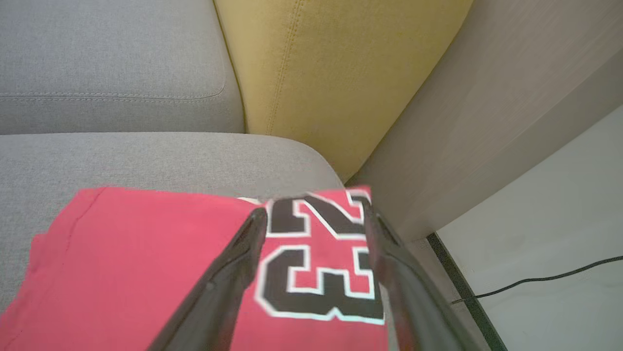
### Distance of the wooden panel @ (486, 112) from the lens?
It's about 38.7 centimeters away.

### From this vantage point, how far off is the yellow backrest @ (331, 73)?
About 35.0 centimeters.

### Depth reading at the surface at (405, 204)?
57.7 centimeters, roughly.

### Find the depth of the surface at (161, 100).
36.0 centimeters from the camera.

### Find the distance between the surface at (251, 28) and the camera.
39.1 centimeters, roughly.

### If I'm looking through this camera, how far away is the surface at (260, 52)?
It's roughly 38.0 centimeters from the lens.

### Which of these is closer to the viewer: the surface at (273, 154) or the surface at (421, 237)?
The surface at (273, 154), it seems.

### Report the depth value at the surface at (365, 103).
About 41.5 centimeters.

